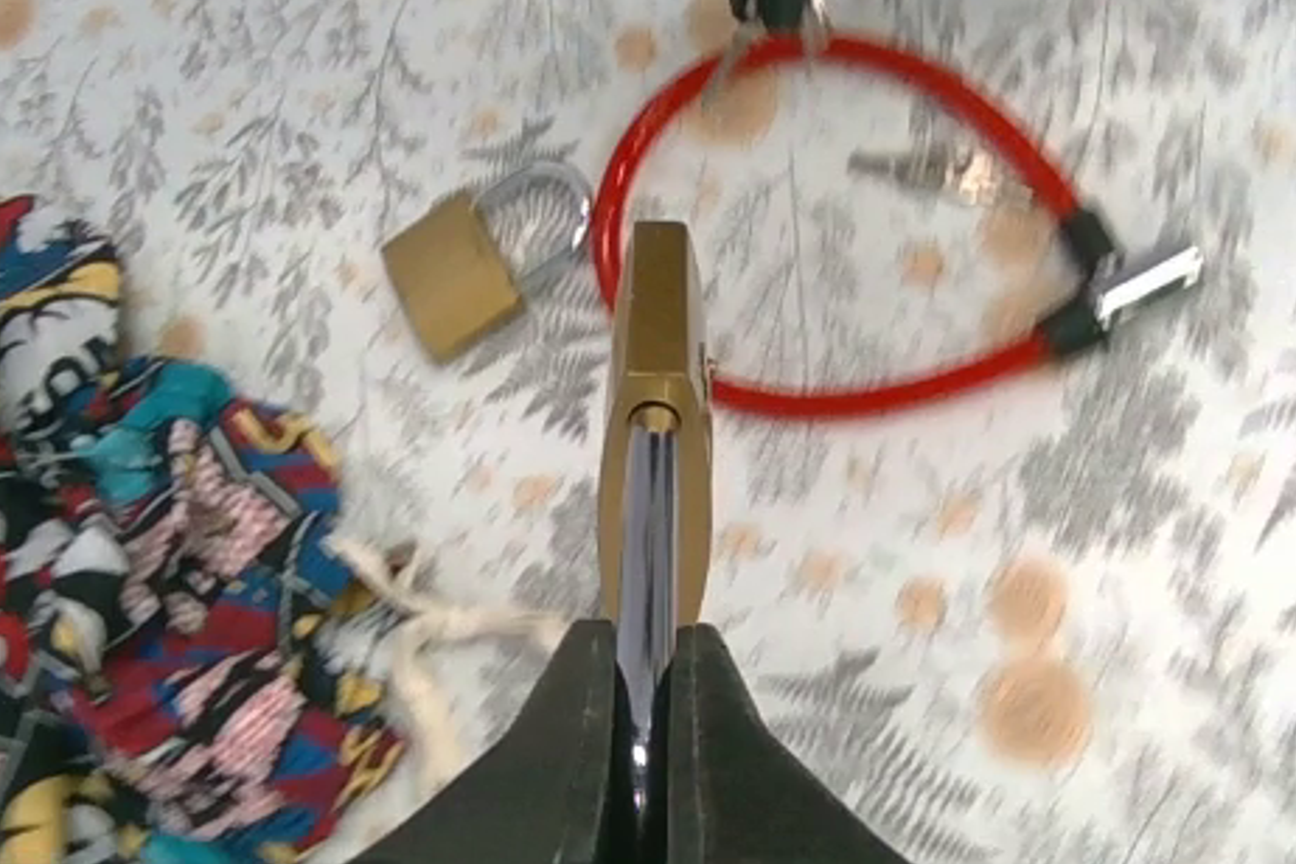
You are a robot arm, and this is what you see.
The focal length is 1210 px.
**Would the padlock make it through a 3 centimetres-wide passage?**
No

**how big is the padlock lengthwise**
About 10.1 centimetres

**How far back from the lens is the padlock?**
About 53.9 centimetres

